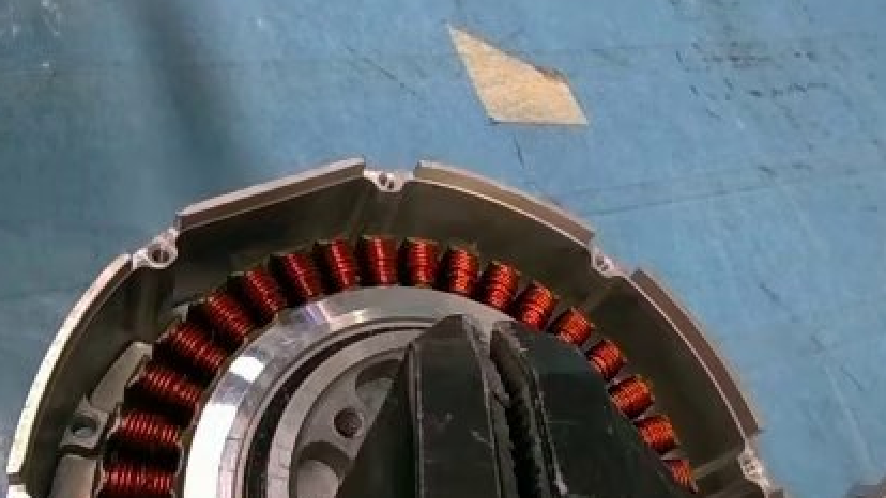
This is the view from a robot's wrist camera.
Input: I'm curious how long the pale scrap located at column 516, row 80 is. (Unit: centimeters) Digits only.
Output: 2.9
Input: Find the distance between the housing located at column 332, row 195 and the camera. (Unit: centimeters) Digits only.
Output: 11.9
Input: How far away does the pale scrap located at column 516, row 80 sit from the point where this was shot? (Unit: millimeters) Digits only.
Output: 181
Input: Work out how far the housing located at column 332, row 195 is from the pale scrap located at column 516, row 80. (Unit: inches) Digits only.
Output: 3.0
